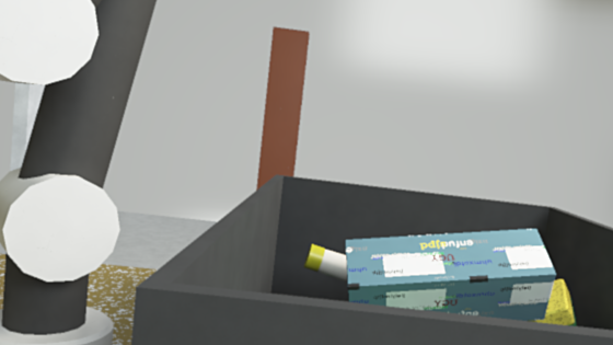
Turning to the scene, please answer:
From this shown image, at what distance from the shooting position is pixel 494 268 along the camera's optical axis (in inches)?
22.19

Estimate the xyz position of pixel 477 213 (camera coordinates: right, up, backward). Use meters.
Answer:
(0.242, -0.057, -0.826)

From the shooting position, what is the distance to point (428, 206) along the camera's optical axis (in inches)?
32.60

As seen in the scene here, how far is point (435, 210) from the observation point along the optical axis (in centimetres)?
82.8

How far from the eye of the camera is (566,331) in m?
0.24

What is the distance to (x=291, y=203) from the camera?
2.745 ft

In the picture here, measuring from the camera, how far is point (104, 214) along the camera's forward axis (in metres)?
0.54

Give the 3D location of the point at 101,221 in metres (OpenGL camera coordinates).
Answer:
(-0.179, -0.044, -0.537)

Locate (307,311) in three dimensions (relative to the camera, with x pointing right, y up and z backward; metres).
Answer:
(0.000, -0.058, -0.246)

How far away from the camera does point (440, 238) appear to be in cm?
60.4

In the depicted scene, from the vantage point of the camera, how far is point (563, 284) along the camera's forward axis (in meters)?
0.64

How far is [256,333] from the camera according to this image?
0.25 meters
